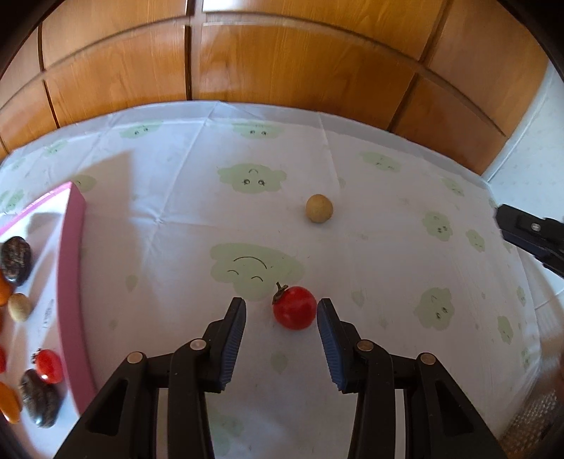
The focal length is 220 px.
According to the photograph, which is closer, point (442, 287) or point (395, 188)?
point (442, 287)

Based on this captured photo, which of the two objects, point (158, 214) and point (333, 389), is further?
point (158, 214)

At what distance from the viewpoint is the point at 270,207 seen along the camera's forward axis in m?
0.192

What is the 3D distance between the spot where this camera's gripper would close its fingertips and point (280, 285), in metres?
0.026

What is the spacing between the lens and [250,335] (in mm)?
133

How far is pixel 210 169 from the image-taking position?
204mm

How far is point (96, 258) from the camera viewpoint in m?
0.132

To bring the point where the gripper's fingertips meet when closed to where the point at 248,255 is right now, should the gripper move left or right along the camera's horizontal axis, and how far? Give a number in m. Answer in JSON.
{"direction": "left", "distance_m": 0.024}

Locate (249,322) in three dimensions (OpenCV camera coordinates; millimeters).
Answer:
(-21, 51, 138)

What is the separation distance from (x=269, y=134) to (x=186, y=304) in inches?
8.83

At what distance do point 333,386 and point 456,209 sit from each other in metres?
0.331

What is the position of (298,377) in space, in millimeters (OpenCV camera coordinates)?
(12, 86, 123)

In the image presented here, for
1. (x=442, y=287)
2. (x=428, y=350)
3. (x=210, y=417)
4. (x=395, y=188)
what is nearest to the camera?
(x=210, y=417)

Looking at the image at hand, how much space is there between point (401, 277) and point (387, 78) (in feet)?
1.119

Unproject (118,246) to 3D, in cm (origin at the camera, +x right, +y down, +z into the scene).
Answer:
(-13.4, 0.0, 14.3)

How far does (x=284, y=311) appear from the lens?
5.02 inches

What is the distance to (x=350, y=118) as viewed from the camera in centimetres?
34.3

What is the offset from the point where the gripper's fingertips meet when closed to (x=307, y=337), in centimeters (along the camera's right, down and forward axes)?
(1.9, 2.8, 0.8)

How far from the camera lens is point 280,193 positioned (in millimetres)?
203

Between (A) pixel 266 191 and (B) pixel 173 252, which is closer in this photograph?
(B) pixel 173 252

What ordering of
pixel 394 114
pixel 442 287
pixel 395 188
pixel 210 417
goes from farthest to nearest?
1. pixel 394 114
2. pixel 395 188
3. pixel 442 287
4. pixel 210 417

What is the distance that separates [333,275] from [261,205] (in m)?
0.087

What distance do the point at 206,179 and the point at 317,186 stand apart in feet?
0.368

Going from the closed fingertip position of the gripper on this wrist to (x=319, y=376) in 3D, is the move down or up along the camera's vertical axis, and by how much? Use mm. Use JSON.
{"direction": "down", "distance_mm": 52}

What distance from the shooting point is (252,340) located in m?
0.132

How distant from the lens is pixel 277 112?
29.2 cm
